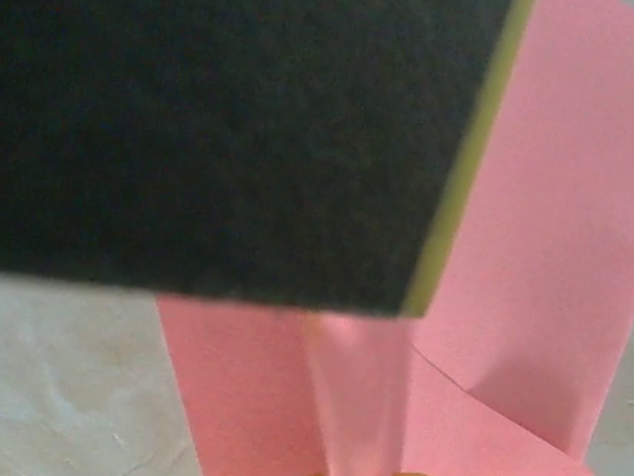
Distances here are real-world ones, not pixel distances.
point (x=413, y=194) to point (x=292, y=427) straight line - 8.5cm.
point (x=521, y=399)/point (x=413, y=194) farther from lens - Point (x=521, y=399).
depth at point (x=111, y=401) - 11.1cm.
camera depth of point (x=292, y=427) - 11.1cm.
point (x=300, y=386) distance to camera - 11.3cm.
